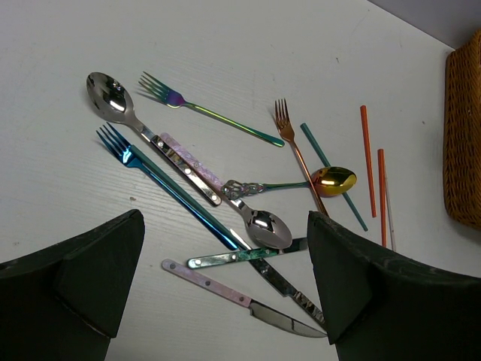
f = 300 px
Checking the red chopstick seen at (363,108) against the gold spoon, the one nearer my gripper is the gold spoon.
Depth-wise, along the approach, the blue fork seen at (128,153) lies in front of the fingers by 0.164 m.
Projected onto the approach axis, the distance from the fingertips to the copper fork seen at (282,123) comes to 0.259 m.
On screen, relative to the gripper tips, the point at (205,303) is lower.
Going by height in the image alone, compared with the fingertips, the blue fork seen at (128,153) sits higher.
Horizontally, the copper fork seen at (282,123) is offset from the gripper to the right.
